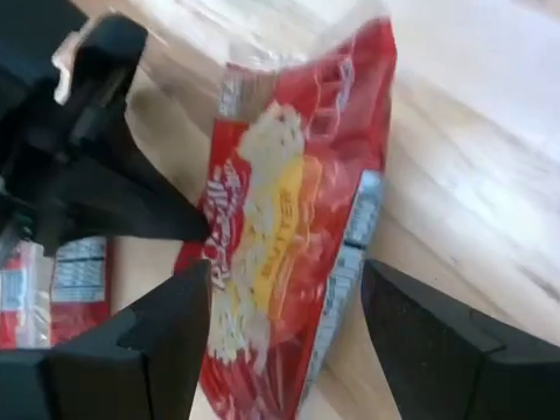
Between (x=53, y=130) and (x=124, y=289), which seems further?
(x=124, y=289)

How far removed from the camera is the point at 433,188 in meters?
0.165

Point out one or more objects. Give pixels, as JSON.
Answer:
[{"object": "packet", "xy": [295, 233]}]

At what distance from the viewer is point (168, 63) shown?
0.817 ft

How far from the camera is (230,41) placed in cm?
22.9

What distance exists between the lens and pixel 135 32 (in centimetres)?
22.7

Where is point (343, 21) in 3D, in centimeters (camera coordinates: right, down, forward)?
(3.3, -9.8, 19.8)

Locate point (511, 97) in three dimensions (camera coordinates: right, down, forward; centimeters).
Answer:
(9.4, -4.6, 15.9)

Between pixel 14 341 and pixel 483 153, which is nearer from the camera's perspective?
pixel 483 153

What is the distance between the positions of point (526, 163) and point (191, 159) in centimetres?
16.7

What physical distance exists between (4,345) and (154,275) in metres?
0.124

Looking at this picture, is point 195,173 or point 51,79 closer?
point 51,79

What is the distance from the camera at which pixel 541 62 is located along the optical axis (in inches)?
6.17

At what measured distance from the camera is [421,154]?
0.557 feet

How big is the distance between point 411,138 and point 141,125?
0.173 metres

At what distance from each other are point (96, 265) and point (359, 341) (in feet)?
0.528

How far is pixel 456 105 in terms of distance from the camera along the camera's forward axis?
16.7 cm

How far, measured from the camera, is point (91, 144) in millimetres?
182
